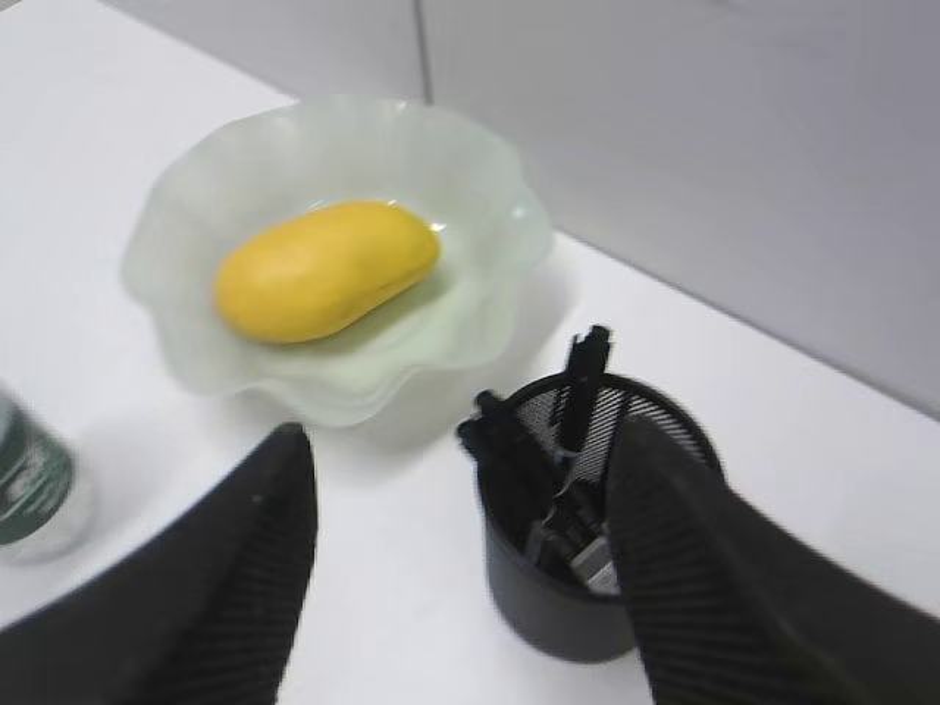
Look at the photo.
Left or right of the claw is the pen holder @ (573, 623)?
right
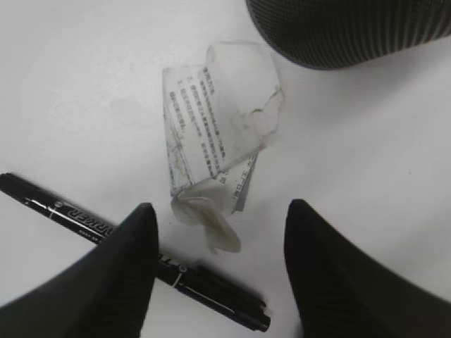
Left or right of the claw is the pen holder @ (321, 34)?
right
